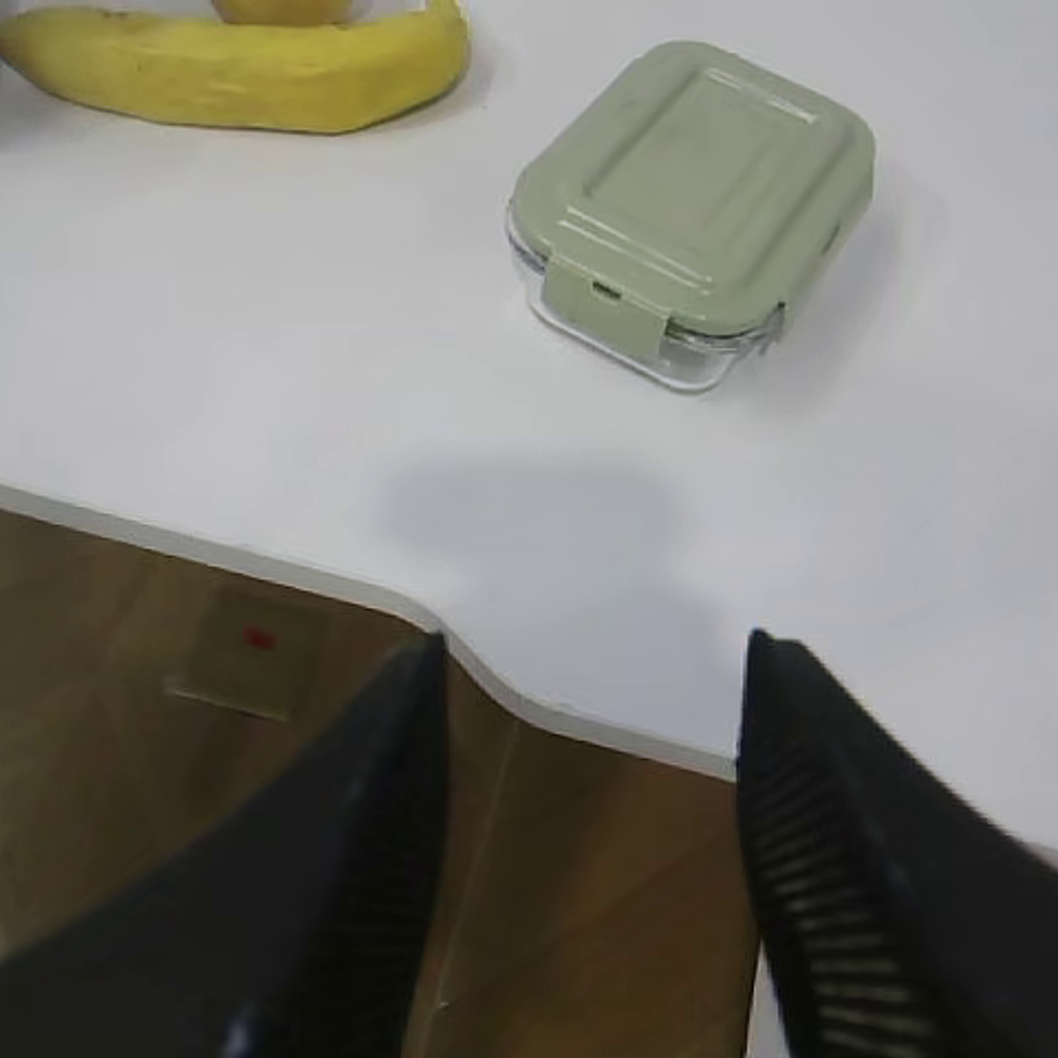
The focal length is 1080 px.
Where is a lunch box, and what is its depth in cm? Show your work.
Location: (693, 201)
Edge pixels: (569, 126), (806, 292)
Apparent size = √((806 − 569)² + (292 − 126)²) = 289 px
Real size ≈ 10.8 cm
Depth = focal length × real size / apparent size = 1080 × 10.8 / 289 = 40.4 cm
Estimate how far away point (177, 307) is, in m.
0.401
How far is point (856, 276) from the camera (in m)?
0.464
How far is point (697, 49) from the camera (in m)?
0.433
